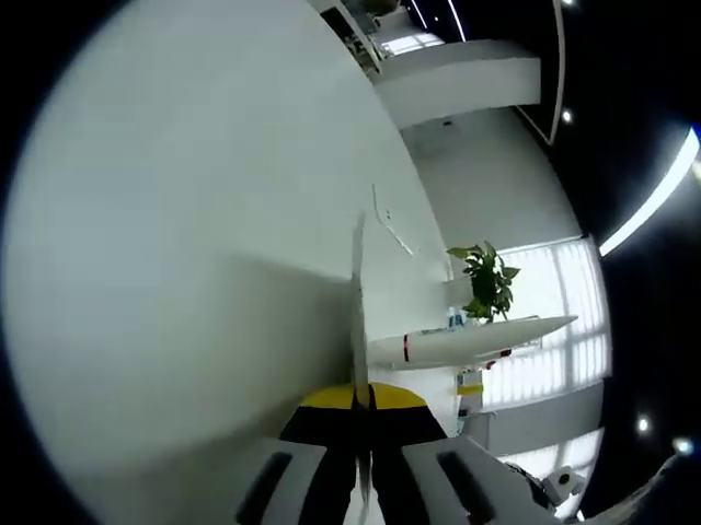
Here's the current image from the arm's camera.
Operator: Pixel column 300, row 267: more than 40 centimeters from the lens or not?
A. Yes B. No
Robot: B. No
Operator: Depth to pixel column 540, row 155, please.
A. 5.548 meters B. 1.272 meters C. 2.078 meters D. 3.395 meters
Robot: C. 2.078 meters
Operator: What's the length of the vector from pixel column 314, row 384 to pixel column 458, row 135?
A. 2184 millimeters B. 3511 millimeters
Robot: B. 3511 millimeters
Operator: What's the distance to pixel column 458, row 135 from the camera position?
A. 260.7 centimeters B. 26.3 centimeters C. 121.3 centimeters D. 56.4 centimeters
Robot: A. 260.7 centimeters
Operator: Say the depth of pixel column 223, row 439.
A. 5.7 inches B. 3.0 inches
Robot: B. 3.0 inches
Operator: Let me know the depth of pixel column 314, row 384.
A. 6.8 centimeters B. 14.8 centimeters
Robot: B. 14.8 centimeters
